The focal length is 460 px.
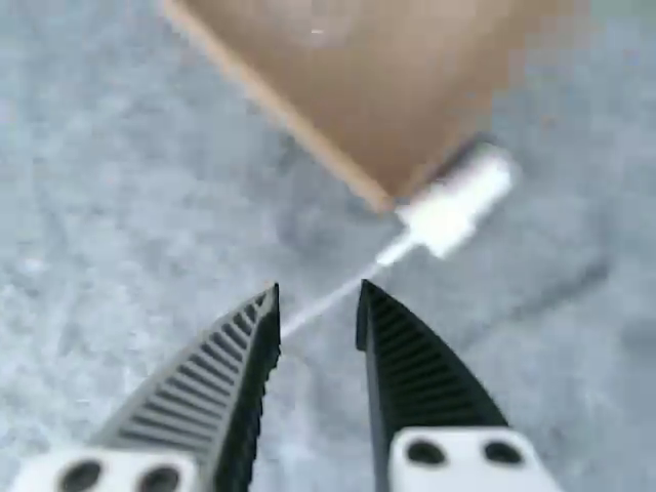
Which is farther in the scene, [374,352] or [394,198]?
[394,198]

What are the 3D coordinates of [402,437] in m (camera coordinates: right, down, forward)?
(0.013, 0.031, 0.077)

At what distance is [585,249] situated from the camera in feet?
0.57

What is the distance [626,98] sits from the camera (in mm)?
169

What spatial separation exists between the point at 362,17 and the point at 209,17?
0.06m

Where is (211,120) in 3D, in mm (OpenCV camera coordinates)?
(-48, -53, 195)

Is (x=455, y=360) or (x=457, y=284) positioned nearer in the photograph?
(x=455, y=360)

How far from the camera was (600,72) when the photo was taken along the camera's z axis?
0.17m

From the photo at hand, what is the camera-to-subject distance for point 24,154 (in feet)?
0.69

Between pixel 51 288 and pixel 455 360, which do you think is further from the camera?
pixel 51 288

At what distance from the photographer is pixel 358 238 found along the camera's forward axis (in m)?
0.19

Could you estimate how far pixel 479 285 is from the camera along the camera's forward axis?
0.588 feet

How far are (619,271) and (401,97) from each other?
0.10 metres

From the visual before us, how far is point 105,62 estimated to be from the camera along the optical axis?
203 mm

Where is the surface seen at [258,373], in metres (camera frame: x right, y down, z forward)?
(-0.015, 0.029, 0.105)

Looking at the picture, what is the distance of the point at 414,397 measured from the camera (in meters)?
0.09

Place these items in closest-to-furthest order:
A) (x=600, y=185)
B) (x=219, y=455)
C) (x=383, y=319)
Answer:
(x=219, y=455) → (x=383, y=319) → (x=600, y=185)

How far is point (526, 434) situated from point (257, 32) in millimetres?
191

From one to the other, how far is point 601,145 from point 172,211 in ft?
0.56

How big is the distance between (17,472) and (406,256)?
20.1 centimetres

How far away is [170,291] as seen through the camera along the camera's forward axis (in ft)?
0.65

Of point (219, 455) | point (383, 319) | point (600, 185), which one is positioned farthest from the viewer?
point (600, 185)

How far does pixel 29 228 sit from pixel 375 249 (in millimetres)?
156
